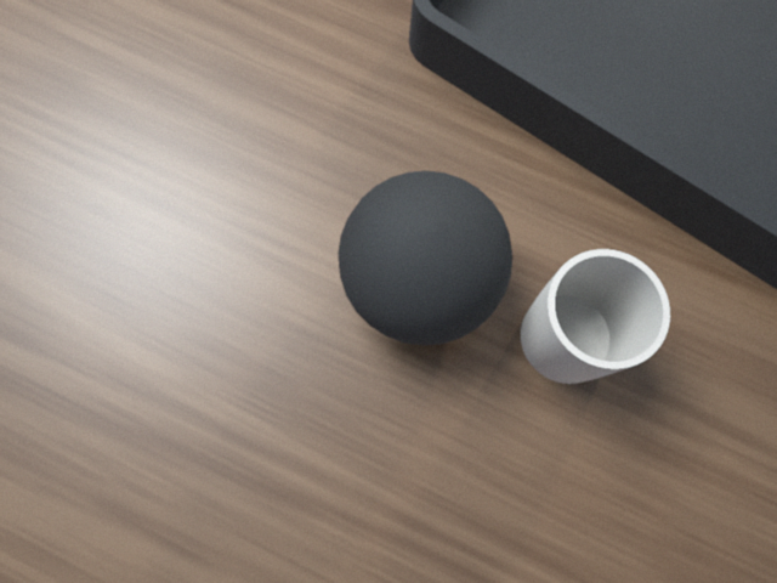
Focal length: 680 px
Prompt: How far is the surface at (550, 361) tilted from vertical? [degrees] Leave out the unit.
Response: 2

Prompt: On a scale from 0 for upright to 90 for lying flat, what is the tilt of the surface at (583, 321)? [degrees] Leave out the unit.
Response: 90

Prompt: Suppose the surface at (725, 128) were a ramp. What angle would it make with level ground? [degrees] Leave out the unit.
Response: 0

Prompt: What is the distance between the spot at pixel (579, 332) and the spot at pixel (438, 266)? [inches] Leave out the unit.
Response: 4

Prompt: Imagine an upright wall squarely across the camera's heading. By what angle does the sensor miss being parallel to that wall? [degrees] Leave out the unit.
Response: 75

